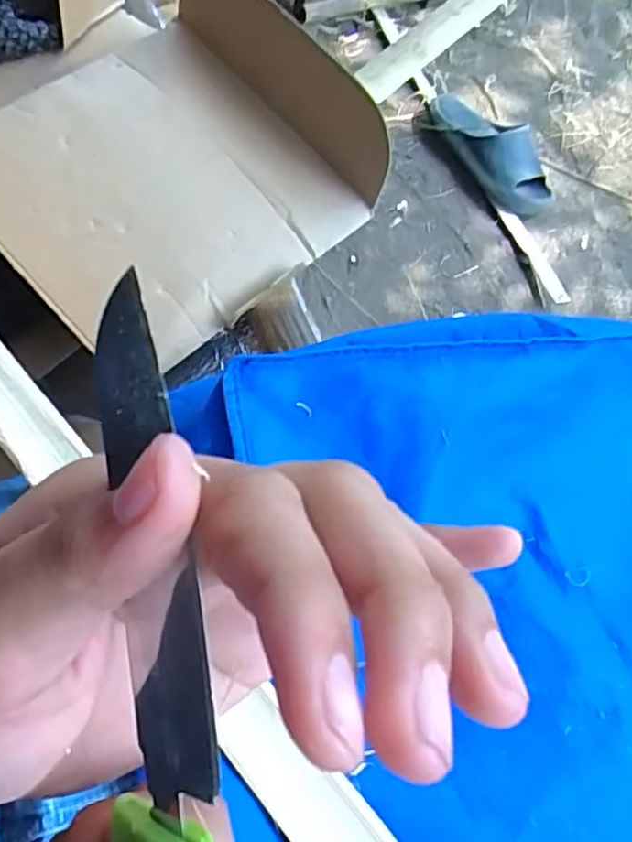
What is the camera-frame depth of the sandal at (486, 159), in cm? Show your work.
Edge pixels: (446, 93), (541, 212)
Real size across the view ≈ 28.2 cm
Apparent size = √((541 − 446)² + (212 − 93)²) = 152 px
Focal length ≈ 670 px
Depth = focal length × real size / apparent size = 670 × 28.2 / 152 = 124.3 cm
